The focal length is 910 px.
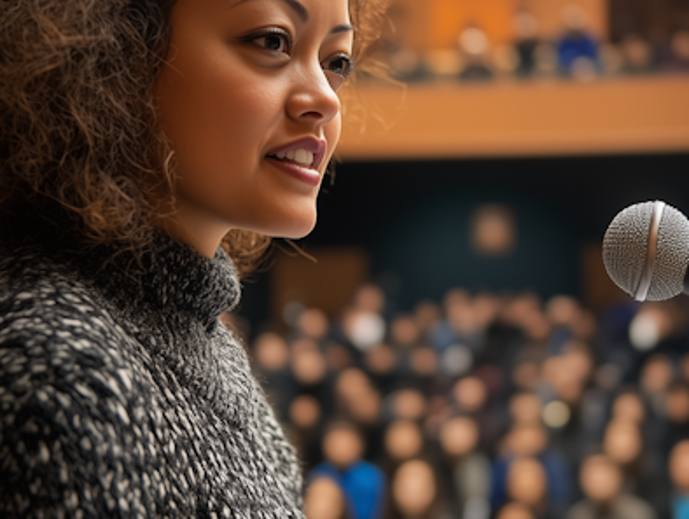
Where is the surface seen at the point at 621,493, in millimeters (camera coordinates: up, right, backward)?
(-971, 1148, -3753)

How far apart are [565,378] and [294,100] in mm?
4095

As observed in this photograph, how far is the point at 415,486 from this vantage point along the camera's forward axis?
3755 millimetres

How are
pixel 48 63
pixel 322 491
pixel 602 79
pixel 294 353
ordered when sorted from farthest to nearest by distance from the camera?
pixel 602 79 → pixel 294 353 → pixel 322 491 → pixel 48 63

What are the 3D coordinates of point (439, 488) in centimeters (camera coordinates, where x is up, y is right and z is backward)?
(-96, 40, -387)

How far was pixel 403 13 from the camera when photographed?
899cm

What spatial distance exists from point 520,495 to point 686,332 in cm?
261

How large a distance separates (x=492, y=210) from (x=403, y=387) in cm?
421

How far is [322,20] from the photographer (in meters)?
0.83

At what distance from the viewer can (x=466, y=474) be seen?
4132 millimetres

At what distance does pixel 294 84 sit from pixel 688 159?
820 cm

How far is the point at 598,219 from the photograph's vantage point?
875 centimetres

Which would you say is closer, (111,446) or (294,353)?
(111,446)

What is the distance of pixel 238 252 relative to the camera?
1164mm

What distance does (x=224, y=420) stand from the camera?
0.79 m

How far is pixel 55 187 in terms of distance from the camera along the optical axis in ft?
2.47

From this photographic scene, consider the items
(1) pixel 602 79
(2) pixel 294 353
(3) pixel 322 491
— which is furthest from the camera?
(1) pixel 602 79

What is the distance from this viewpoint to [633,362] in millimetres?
5650

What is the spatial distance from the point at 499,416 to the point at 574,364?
19.4 inches

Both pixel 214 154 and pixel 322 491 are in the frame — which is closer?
pixel 214 154

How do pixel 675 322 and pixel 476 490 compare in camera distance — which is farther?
pixel 675 322

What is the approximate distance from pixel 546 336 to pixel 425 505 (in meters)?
2.42

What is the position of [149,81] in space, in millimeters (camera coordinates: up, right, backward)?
(153, -166, -789)
